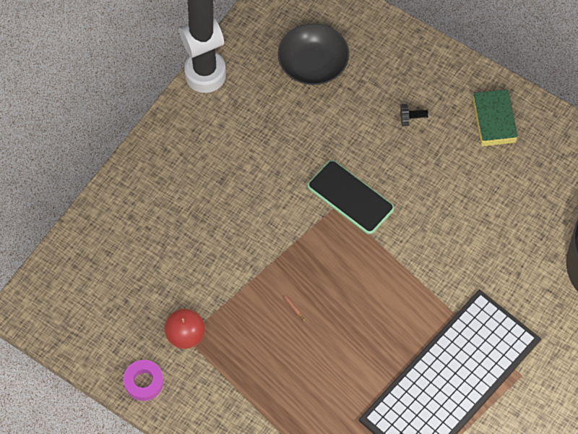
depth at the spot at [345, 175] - 2.73 meters.
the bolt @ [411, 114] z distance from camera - 2.76 meters.
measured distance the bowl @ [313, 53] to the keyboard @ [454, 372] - 0.64 meters.
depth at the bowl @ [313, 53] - 2.84 meters.
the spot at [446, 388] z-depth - 2.55 meters.
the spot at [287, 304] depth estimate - 2.64 meters.
